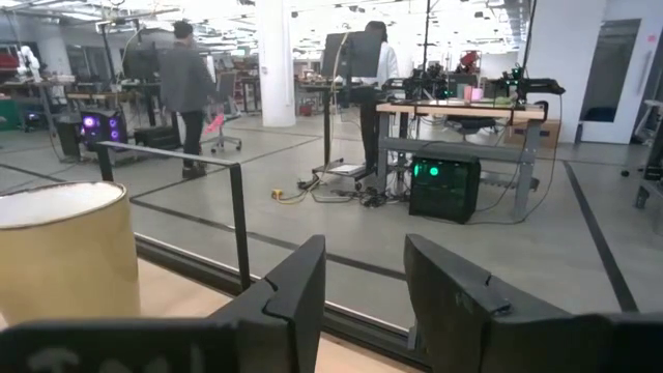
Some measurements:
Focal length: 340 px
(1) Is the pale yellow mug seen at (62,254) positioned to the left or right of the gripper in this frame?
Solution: left
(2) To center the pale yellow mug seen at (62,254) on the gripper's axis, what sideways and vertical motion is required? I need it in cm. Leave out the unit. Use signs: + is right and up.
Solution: -18.2, -5.8
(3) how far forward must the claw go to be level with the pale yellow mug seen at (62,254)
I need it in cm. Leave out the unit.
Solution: 8.7
